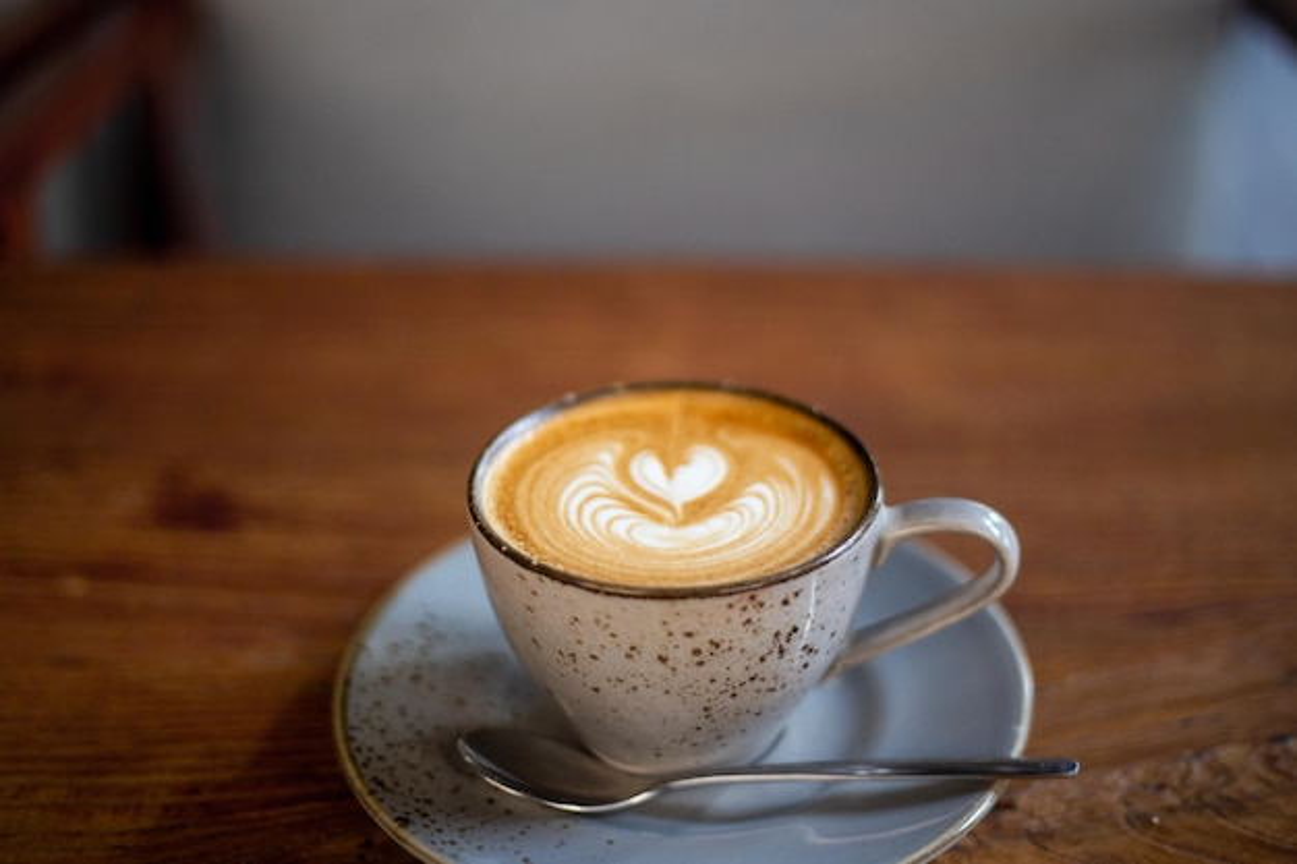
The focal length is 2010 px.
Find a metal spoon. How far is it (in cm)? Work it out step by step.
Position in the image: (622, 792)
Endpoints: (460, 755), (1076, 773)
Apparent span = √((1076 − 460)² + (773 − 755)²) = 616 px
True span ≈ 13.4 cm
Distance from the camera = focal length × true span / apparent span = 2010 × 13.4 / 616 = 43.7 cm
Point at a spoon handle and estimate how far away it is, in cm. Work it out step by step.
Position in the image: (894, 771)
Endpoints: (666, 784), (1080, 767)
Apparent span = √((1080 − 666)² + (784 − 767)²) = 414 px
True span ≈ 8.8 cm
Distance from the camera = focal length × true span / apparent span = 2010 × 8.8 / 414 = 42.7 cm
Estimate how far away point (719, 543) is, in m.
0.443
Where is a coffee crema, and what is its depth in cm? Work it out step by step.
Position in the image: (674, 490)
Endpoints: (479, 494), (869, 481)
Apparent span = √((869 − 479)² + (494 − 481)²) = 390 px
True span ≈ 8.9 cm
Distance from the camera = focal length × true span / apparent span = 2010 × 8.9 / 390 = 45.9 cm
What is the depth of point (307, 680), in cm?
48.5
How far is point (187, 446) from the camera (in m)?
0.597
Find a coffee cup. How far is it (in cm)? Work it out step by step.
Position in the image: (697, 564)
Endpoints: (477, 556), (1016, 572)
Apparent span = √((1016 − 477)² + (572 − 556)²) = 539 px
True span ≈ 11.8 cm
Distance from the camera = focal length × true span / apparent span = 2010 × 11.8 / 539 = 44.0 cm
